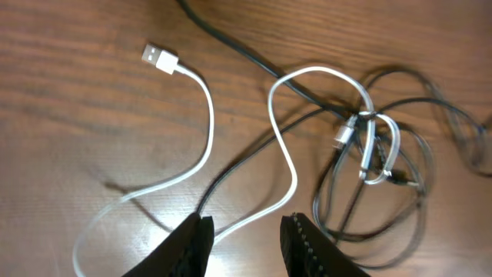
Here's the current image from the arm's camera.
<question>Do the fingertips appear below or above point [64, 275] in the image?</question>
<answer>above</answer>
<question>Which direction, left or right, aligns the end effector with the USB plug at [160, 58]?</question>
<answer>left</answer>
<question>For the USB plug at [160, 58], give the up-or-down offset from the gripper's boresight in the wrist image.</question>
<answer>up 4 centimetres</answer>
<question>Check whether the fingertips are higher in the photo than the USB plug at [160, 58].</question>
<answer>no</answer>
